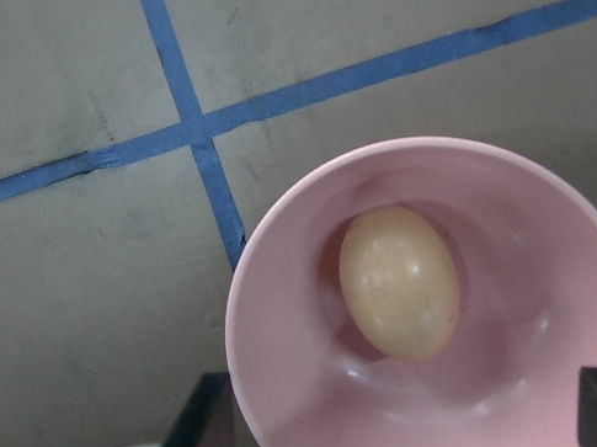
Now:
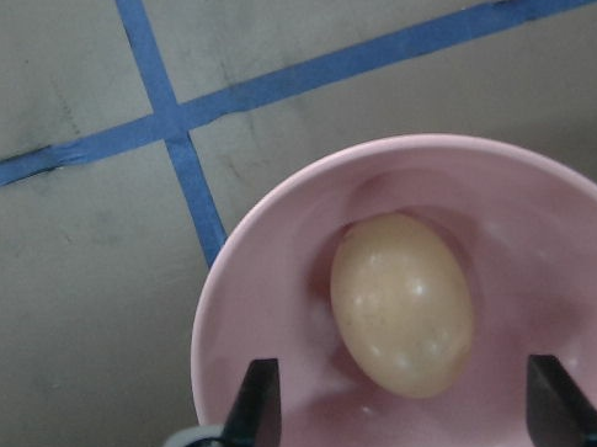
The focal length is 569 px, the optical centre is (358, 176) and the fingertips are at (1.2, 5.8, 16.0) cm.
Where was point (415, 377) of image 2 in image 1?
[412, 342]
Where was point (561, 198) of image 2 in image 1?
[533, 190]
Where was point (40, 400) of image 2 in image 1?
[71, 382]
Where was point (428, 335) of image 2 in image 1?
[423, 307]
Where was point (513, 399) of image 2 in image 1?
[496, 363]
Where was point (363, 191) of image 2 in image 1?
[366, 187]
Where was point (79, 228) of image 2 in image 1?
[111, 224]
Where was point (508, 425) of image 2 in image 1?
[492, 384]
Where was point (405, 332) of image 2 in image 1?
[403, 305]
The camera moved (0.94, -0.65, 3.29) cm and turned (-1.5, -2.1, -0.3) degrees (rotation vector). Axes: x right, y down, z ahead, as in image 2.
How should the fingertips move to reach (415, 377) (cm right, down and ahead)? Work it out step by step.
Same point in image 1: (412, 342)
Lens distortion: small
Without the rotation = (412, 342) rotated by (1.5, 2.1, 0.3) degrees = (432, 327)
Shift in y = 327 - 377 = -50 px
Pixels from centre = 327 - 176 = 151 px
Depth = (focal length * move down - pixels from centre * move ahead) / shift = (569 * (-0.65) - 151 * 3.29) / (-50) = (-369.85 - 496.79) / (-50) = -866.64 / (-50) = 17.3 cm
Right of the camera = (x - centre x) * depth / focal length = (415 - 358) * 17.3 / 569 = 1.7 cm
Down from the camera = (y - centre y) * depth / focal length = (377 - 176) * 17.3 / 569 = 6.1 cm
Offset = (right, down, depth) - fingertips = (1.7, 6.1, 17.3) - (1.2, 5.8, 16.0) = (0.5, 0.3, 1.3) cm
Is that point where the fingertips would close? maybe
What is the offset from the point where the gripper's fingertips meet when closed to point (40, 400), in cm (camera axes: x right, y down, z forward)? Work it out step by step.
Same point in image 1: (71, 382)
Lens distortion: small
Without the rotation = (71, 382) rotated by (1.5, 2.1, 0.3) degrees = (98, 360)
Shift in x = 98 - 40 = 58 px
Pixels from centre = 98 - 358 = -260 px
Depth = (focal length * move right - pixels from centre * move ahead) / shift = (569 * 0.94 - (-260) * 3.29) / 58 = (534.86 - (-855.4)) / 58 = 1390.26 / 58 = 24.0 cm
Right of the camera = (x - centre x) * depth / focal length = (40 - 358) * 24.0 / 569 = -13.4 cm
Down from the camera = (y - centre y) * depth / focal length = (400 - 176) * 24.0 / 569 = 9.4 cm
Offset = (right, down, depth) - fingertips = (-13.4, 9.4, 24.0) - (1.2, 5.8, 16.0) = (-14.6, 3.6, 8.0) cm
Is that point where the fingertips would close? no
